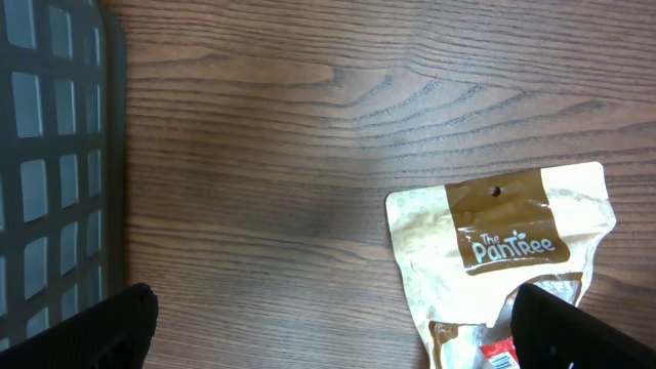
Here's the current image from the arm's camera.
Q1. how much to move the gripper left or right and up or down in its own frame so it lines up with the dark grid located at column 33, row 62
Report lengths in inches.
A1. 4.8 in left / 2.3 in up

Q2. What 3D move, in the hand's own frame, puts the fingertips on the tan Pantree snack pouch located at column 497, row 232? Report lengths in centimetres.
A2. 12.7 cm right / 6.9 cm down / 13.8 cm forward

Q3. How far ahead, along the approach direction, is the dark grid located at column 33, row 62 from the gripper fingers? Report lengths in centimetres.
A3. Approximately 7.5 cm

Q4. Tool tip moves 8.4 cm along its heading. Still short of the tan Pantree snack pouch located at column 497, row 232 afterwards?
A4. Yes

